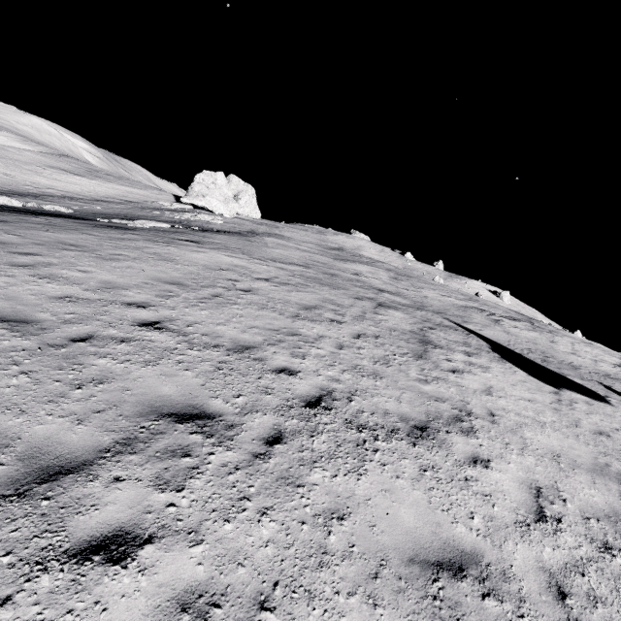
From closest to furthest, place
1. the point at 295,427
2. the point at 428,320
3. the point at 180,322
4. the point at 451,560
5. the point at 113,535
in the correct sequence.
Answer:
1. the point at 113,535
2. the point at 451,560
3. the point at 295,427
4. the point at 180,322
5. the point at 428,320

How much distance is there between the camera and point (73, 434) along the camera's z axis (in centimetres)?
394

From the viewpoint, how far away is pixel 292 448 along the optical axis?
4824 mm

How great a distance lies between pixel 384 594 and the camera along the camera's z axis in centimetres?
330

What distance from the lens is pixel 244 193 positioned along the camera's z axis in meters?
52.5

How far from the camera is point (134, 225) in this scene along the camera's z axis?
17.4 metres

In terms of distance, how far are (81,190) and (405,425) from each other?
45486 mm

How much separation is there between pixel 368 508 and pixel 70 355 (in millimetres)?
5380

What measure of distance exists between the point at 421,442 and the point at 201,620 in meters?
4.44

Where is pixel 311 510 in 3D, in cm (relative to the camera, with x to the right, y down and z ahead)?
(2, 255, 395)

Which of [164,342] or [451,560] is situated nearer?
[451,560]

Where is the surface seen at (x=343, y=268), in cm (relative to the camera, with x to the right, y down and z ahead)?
(237, -299, 2198)

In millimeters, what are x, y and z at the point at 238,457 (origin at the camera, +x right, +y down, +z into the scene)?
(-1017, 2068, 4367)

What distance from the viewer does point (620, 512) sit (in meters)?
5.74

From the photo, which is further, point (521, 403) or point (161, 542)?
point (521, 403)

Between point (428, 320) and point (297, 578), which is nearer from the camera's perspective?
point (297, 578)

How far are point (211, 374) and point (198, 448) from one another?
71.6 inches

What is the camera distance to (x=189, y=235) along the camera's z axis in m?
18.0

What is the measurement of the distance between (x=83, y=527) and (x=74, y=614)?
72 centimetres

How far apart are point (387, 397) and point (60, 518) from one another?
5805mm

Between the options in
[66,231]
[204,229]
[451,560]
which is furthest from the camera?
[204,229]

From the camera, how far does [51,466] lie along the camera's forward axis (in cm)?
349

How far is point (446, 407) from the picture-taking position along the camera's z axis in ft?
24.4
